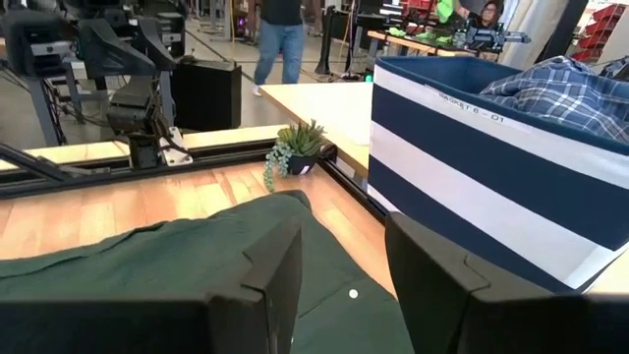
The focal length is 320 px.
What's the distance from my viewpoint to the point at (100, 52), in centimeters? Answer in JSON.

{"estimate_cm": 33.8}

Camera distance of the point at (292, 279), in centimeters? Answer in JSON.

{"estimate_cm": 7.6}

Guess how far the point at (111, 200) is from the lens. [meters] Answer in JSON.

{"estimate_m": 0.566}

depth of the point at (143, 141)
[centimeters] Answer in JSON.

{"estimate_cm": 61.0}

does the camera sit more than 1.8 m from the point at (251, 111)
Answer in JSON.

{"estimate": true}

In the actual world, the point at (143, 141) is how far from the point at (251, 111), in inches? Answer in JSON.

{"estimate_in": 99.2}

